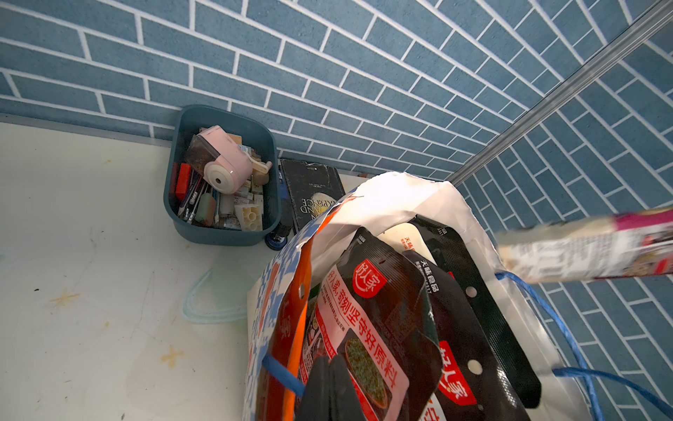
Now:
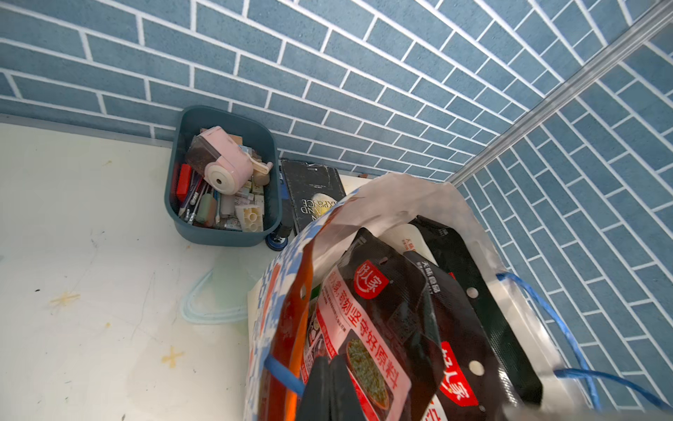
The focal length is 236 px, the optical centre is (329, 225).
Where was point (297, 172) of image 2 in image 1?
[297, 172]
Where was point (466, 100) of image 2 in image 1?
[465, 99]
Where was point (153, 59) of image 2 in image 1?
[152, 59]
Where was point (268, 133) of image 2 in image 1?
[268, 133]
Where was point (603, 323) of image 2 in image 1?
[602, 322]
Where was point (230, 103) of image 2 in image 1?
[229, 102]
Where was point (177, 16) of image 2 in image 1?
[175, 15]
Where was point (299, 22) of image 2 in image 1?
[298, 21]
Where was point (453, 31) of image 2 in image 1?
[453, 30]
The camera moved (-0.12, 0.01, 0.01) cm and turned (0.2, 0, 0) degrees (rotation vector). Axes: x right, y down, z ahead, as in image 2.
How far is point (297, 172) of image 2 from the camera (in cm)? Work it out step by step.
Match in image 1: (297, 172)
Lens distortion: small
Without the rotation = (297, 172) rotated by (-0.2, 0, 0) degrees = (297, 173)
Parallax in y = 173 - 172 = 1 px, too small to triangulate
Depth ≈ 51.4 cm
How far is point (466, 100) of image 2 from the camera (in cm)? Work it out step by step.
Match in image 1: (465, 99)
Lens distortion: small, but non-square pixels can throw off triangulation
Depth ≈ 55.7 cm
